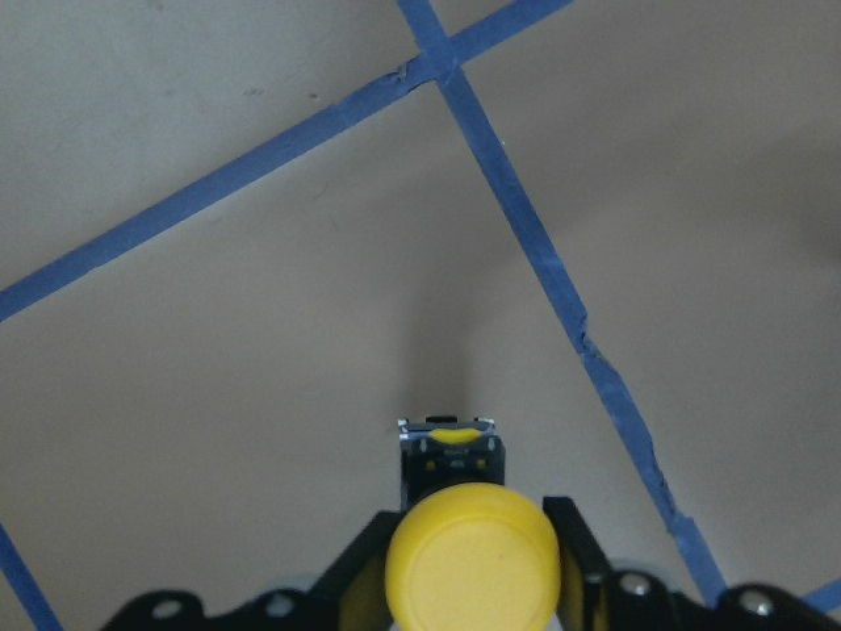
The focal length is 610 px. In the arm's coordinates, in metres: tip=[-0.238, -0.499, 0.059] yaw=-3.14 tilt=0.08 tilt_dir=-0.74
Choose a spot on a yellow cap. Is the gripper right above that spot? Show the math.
Yellow cap: at (475, 559)
Where the gripper would land: (469, 539)
Error right in the image: about 0.001 m
Error up in the image: about 0.008 m (measured parallel to the ground, though from here the point appears below the landing spot)
Image right, in the arm's axes = (cos(yaw), sin(yaw)) = (cos(-3.14), sin(-3.14)) = (-1.000, -0.002)
Image up, in the arm's axes = (-sin(yaw), cos(yaw)) = (0.002, -1.000)
Move = error right * image right + error up * image up = 0.001 * (-1.000, -0.002) + 0.008 * (0.002, -1.000) = (-0.001, -0.008) m
Target = tip + move = (-0.238, -0.499) + (-0.001, -0.008) = (-0.239, -0.507) m
Length of the move = sqrt((-0.001)^2 + (-0.008)^2) = 0.008 m
Lined up (within 0.02 m)? 0.008 < 0.02, so yes
